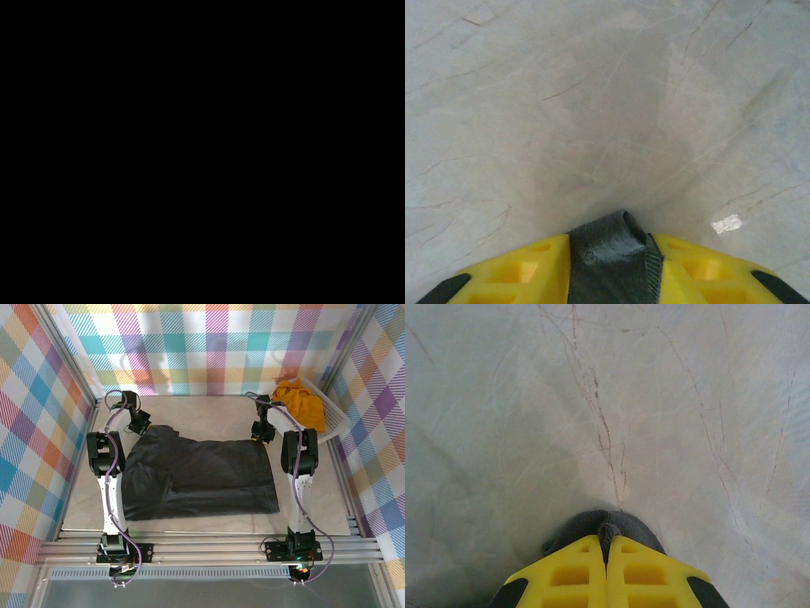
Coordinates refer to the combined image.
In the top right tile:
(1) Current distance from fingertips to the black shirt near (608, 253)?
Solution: 0.4cm
